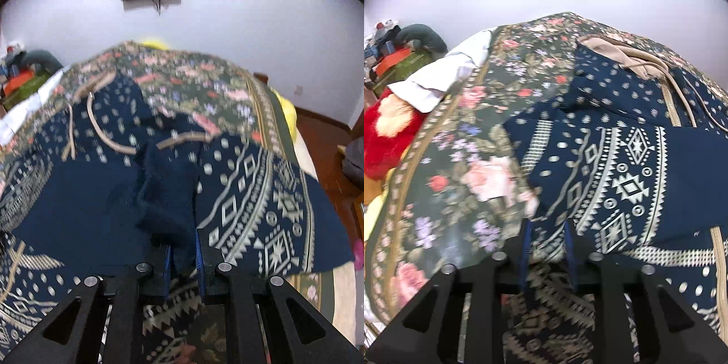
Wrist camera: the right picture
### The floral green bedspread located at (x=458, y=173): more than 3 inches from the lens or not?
Yes.

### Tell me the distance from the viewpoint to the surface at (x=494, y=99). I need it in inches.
9 inches.

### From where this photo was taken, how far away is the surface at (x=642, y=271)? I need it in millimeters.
62 millimeters.

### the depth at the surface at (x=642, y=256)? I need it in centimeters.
13 centimeters.

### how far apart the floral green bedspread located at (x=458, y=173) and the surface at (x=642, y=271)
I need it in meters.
0.17 meters.

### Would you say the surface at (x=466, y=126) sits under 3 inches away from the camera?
No.

